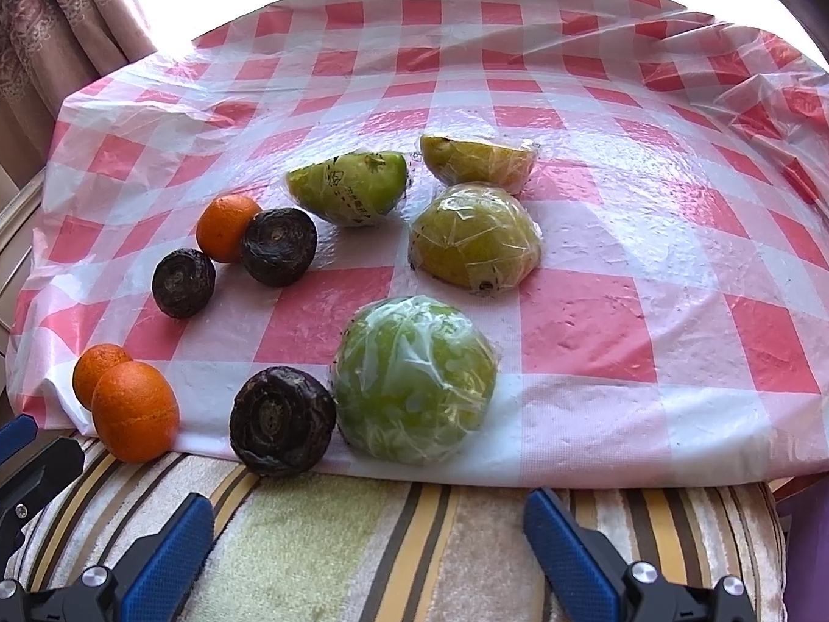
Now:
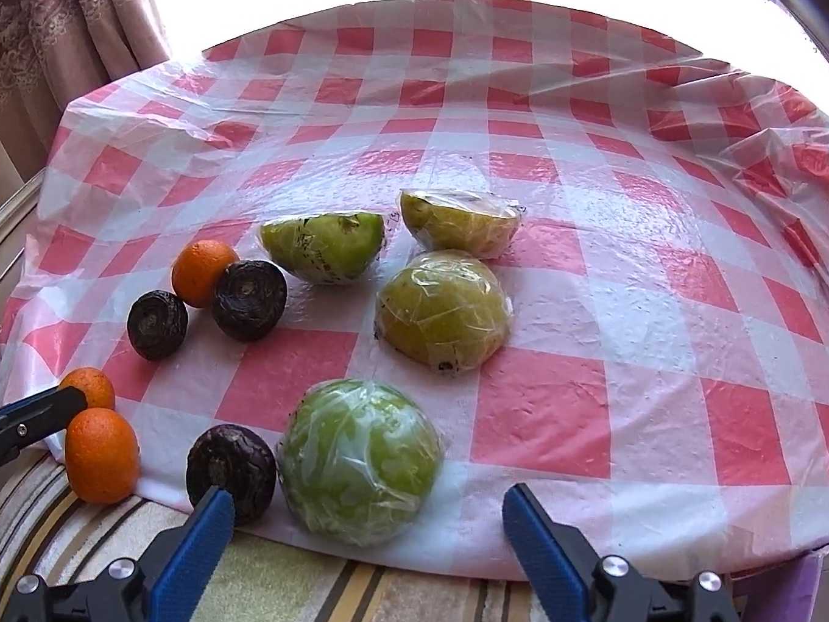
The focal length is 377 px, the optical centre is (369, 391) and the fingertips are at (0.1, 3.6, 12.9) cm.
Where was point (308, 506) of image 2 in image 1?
[370, 421]
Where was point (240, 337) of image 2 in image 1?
[273, 282]
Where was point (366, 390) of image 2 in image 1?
[417, 301]
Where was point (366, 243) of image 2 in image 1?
[392, 181]
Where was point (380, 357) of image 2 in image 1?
[418, 285]
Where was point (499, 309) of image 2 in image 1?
[530, 230]
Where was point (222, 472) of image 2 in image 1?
[276, 417]
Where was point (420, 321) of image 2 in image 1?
[458, 243]
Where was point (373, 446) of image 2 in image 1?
[435, 347]
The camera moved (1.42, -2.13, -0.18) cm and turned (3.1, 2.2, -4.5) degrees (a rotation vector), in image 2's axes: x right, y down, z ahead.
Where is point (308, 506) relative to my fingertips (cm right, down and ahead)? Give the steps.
Match in image 1: (370, 421)
Lens distortion: small
With the camera's turn undone = (370, 421) rotated by (-3.1, -2.2, 4.5) degrees = (352, 441)
Shift in y = 441 - 506 = -65 px
Pixels from centre = 441 - 391 = 50 px
Depth = (focal length × move down - pixels from centre × move ahead) / shift = (377 × (-2.13) - 50 × (-0.18)) / (-65) = (-803.01 - (-9)) / (-65) = -794.01 / (-65) = 12.2 cm
Right of the camera ≈ -2.1 cm
Down from the camera ≈ 3.9 cm
From the fingertips = (right, down, depth) - fingertips = (-2.1, 3.9, 12.2) - (0.1, 3.6, 12.9) = (-2.2, 0.3, -0.7) cm
Would the fingertips close on that exact spot? maybe
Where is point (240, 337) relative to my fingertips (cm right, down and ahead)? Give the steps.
Match in image 1: (273, 282)
Lens distortion: too large to triangulate
Depth ≈ 17.9 cm
Right of the camera ≈ -6.4 cm
Down from the camera ≈ -2.7 cm
From the fingertips = (right, down, depth) - fingertips = (-6.4, -2.7, 17.9) - (0.1, 3.6, 12.9) = (-6.5, -6.3, 5.0) cm
Would the fingertips close on that exact spot? no
